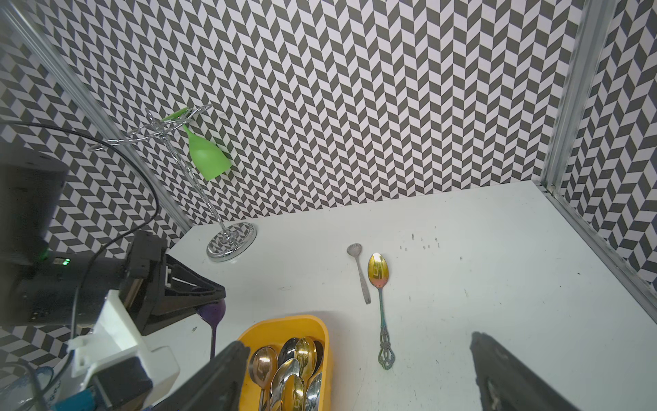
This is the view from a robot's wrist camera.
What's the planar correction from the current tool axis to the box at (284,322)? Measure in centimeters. Move 10.4 centimetres left and 22.7 centimetres down.
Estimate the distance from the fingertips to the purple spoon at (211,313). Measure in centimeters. approx 27.9 centimetres
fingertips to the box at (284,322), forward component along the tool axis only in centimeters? The box at (284,322): 20.0 centimetres.
